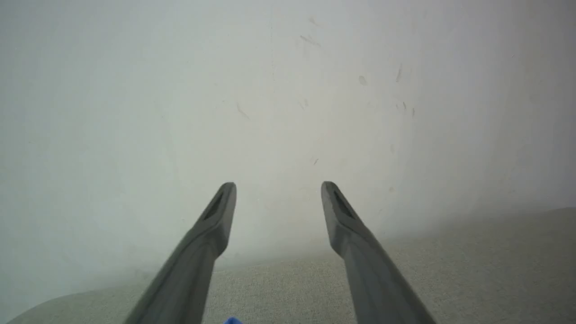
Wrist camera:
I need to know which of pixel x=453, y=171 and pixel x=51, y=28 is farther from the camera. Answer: pixel x=453, y=171
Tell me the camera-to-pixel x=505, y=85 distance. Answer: 39 cm
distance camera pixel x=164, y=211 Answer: 41 cm
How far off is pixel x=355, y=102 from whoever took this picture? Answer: 38 cm
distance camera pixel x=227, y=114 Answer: 36 cm
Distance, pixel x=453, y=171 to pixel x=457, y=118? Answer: 11 cm
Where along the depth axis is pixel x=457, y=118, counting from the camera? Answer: 40 cm
